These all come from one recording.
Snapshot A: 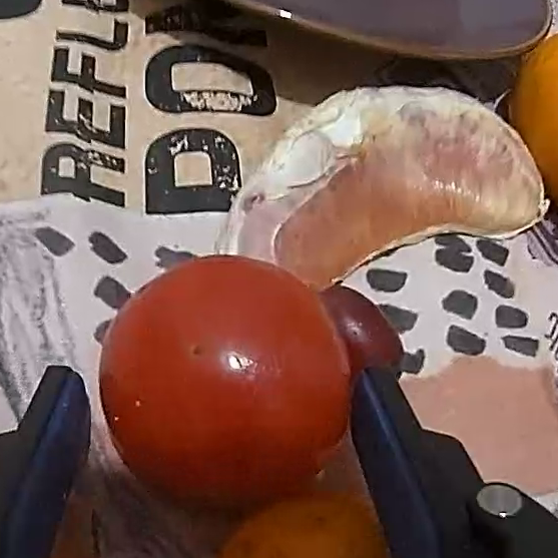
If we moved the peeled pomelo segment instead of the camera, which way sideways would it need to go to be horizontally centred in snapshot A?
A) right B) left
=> B
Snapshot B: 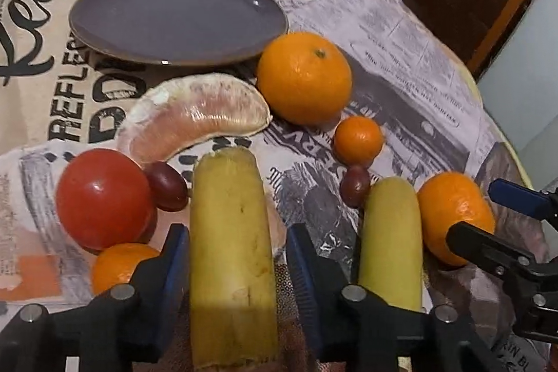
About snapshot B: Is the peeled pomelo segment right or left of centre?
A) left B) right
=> A
